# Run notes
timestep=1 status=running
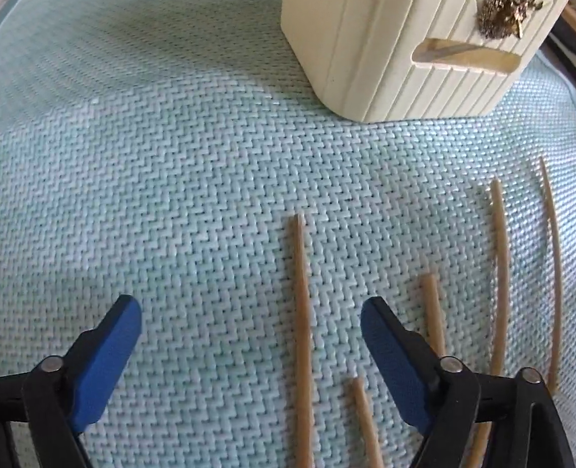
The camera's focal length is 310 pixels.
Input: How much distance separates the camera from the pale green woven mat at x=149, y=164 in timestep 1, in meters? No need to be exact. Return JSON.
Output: {"value_m": 0.15}
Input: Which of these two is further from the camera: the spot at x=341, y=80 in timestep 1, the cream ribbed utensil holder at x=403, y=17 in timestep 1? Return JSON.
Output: {"value": "spot at x=341, y=80 in timestep 1"}
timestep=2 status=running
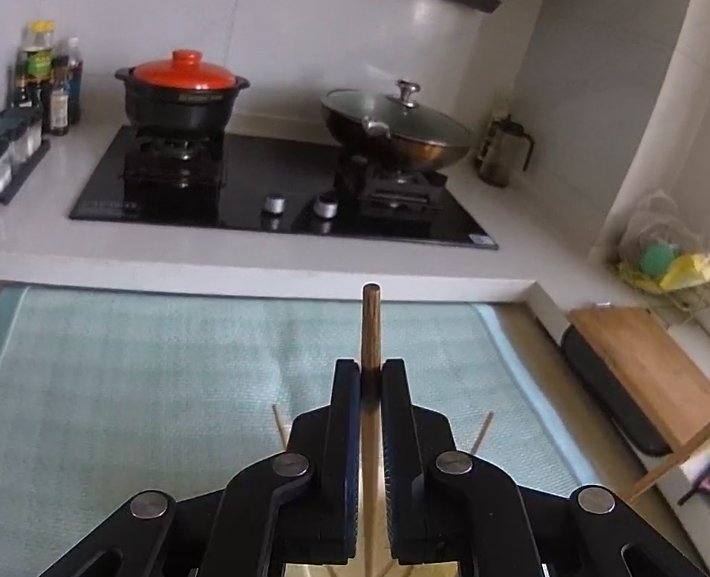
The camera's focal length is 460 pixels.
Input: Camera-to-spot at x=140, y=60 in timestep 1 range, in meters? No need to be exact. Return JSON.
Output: {"value_m": 0.18}
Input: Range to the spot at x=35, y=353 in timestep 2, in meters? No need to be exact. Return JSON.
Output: {"value_m": 0.46}
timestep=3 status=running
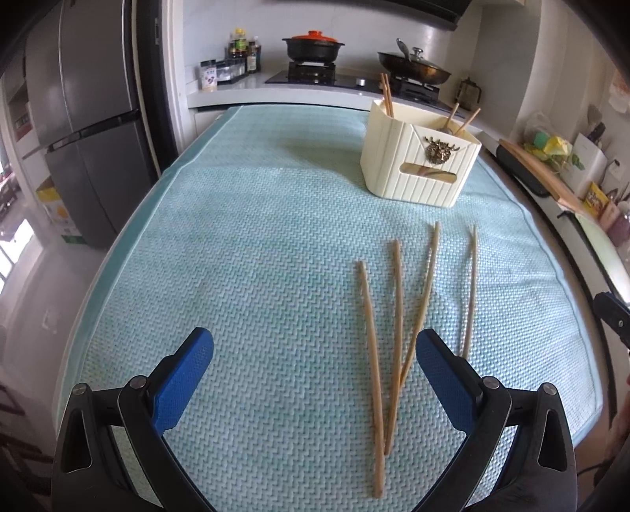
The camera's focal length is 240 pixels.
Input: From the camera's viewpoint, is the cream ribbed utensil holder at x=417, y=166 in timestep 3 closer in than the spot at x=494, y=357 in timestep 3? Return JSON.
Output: {"value": false}
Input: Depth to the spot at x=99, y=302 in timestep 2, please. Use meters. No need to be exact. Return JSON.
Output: {"value_m": 0.56}
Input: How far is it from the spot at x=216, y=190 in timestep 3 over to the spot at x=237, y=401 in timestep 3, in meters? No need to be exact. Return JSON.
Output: {"value_m": 0.29}
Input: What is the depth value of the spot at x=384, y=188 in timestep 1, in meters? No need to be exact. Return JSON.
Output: {"value_m": 0.16}
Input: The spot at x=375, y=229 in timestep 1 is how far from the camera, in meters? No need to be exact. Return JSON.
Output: {"value_m": 0.15}
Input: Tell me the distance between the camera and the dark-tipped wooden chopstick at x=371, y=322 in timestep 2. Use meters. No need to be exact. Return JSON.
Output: {"value_m": 0.15}
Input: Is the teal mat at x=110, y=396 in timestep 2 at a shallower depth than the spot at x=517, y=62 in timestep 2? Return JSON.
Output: {"value": true}
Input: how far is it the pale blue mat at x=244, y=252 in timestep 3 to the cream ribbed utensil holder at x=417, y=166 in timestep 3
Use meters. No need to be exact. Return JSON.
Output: {"value_m": 0.26}
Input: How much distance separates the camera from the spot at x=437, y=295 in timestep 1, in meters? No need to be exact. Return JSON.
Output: {"value_m": 0.14}
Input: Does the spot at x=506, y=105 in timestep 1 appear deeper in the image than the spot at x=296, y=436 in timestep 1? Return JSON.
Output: {"value": true}
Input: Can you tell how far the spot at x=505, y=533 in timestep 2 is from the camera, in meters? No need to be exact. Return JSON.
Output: {"value_m": 0.06}
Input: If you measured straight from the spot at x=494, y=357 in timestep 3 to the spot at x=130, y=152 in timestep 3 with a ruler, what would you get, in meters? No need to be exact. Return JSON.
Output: {"value_m": 1.13}
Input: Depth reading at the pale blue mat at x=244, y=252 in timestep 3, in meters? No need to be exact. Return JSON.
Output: {"value_m": 0.27}
